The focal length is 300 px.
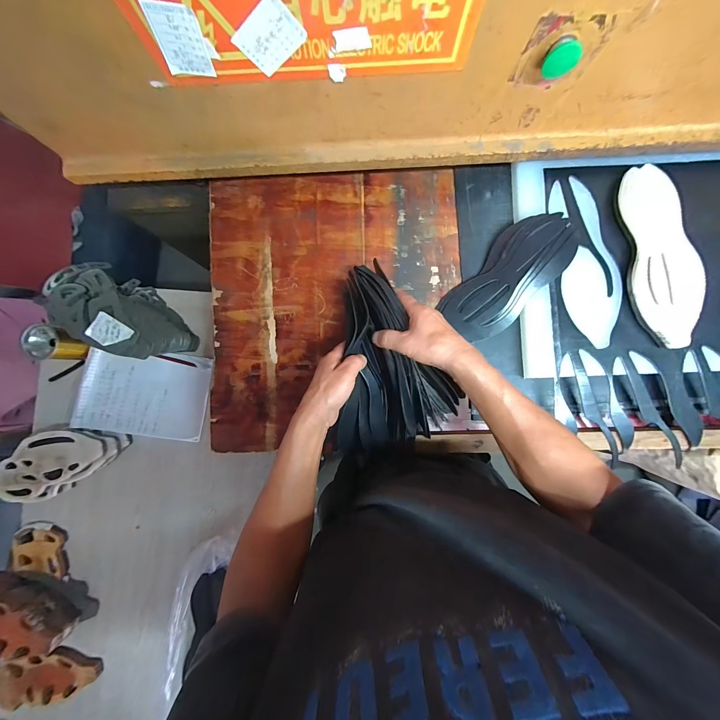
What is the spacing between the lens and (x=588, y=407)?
513mm

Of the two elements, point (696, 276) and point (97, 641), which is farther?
point (97, 641)

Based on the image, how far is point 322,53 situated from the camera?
1.127 feet

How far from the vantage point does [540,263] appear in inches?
19.97

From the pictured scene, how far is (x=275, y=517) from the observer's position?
0.364m

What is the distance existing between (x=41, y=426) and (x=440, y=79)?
103.4cm

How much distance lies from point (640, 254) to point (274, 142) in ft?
2.011

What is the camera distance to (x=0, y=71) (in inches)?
13.91

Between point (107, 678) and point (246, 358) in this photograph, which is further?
point (107, 678)

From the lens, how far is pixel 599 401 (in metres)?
0.523

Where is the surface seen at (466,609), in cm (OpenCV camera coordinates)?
(8.1, 19.1, 23.2)

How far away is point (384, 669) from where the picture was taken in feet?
0.662

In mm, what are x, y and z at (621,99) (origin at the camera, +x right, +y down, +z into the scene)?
(361, -360, 419)

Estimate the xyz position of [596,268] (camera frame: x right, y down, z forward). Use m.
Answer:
(0.406, -0.157, 0.521)

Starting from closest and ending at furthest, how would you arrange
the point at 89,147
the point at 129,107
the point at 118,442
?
the point at 129,107 → the point at 89,147 → the point at 118,442

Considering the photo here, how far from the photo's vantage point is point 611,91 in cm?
41.2

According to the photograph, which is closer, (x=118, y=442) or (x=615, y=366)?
(x=615, y=366)

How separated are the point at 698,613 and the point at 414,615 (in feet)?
0.588

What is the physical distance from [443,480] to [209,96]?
1.961 feet

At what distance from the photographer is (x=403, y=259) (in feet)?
1.843

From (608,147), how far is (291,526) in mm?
724

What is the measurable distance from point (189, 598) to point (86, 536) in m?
0.296

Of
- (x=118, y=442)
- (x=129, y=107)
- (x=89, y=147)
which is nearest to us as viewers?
(x=129, y=107)
